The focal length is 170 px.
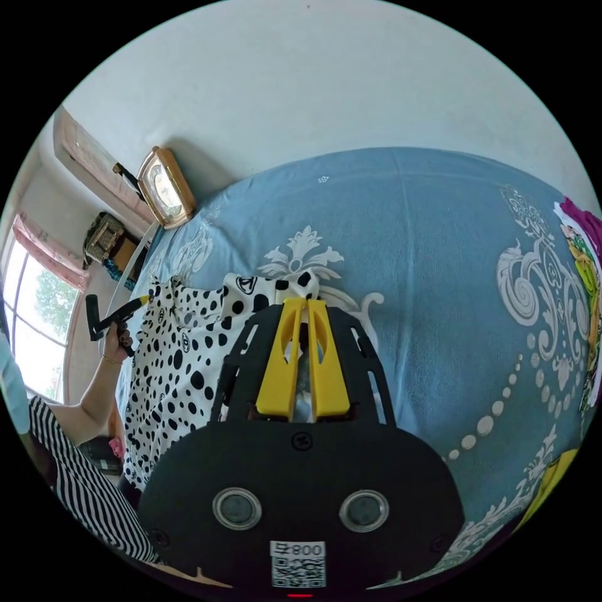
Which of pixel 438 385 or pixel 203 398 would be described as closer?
pixel 438 385

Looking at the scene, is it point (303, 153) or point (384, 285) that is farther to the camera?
point (303, 153)

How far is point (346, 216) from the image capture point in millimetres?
278

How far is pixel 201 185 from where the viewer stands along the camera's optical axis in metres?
0.64

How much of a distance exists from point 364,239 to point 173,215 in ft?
3.45

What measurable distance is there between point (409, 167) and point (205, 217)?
690 millimetres

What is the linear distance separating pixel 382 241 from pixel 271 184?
391 mm

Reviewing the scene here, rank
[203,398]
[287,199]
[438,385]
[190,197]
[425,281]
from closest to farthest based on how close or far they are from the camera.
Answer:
[438,385] → [425,281] → [203,398] → [287,199] → [190,197]

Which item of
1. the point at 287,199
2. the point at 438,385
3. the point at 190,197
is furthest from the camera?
the point at 190,197

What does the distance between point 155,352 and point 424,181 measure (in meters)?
0.77

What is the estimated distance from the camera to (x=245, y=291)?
27.2cm

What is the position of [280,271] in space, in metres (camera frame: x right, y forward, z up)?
(-0.039, 0.294, 0.058)

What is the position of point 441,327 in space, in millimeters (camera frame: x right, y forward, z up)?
(159, 163, -25)

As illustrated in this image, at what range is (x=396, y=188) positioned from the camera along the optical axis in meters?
0.25

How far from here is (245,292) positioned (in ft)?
0.89

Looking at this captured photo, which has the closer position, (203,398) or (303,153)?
(203,398)

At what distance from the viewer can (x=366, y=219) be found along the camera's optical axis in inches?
10.17

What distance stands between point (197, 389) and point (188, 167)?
0.89 metres

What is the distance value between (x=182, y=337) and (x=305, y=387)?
0.30 m

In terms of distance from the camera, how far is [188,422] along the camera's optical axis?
255 millimetres

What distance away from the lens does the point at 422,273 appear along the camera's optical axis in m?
0.19

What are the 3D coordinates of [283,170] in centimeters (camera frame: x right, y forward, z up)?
(-6.4, 45.0, 41.8)

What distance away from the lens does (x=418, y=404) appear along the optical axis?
146mm
